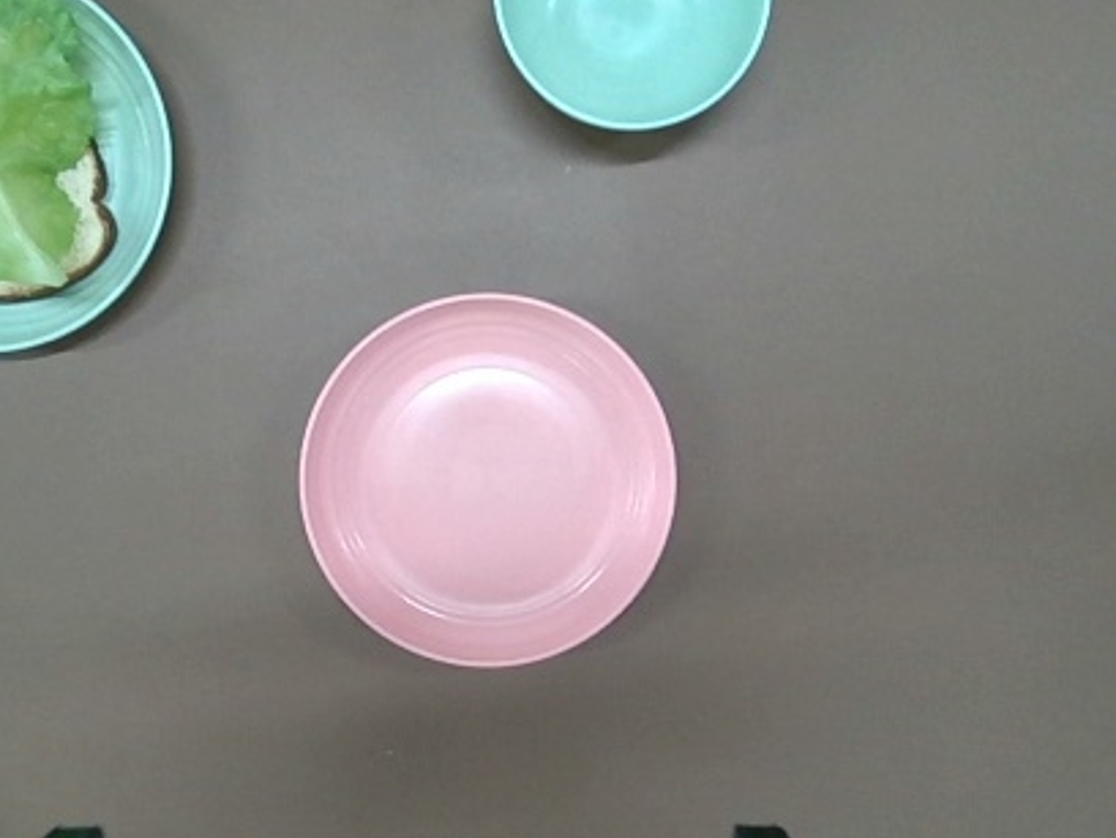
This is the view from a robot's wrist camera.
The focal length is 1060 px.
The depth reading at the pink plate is 0.576 meters.
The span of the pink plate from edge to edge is 0.197 meters.
